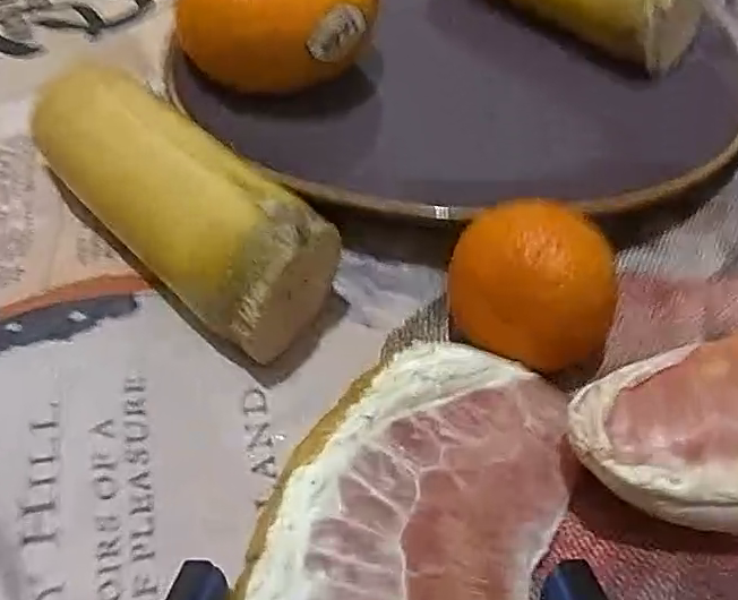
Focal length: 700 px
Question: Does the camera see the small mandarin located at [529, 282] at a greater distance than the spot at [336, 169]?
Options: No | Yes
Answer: No

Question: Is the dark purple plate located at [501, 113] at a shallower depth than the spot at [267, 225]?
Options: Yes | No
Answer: No

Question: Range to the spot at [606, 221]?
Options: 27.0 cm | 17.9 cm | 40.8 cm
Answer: 17.9 cm

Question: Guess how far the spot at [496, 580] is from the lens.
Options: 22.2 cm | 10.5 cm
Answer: 10.5 cm

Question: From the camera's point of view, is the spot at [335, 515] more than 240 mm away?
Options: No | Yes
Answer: No

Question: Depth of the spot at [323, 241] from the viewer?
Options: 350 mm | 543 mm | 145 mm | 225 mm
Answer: 145 mm

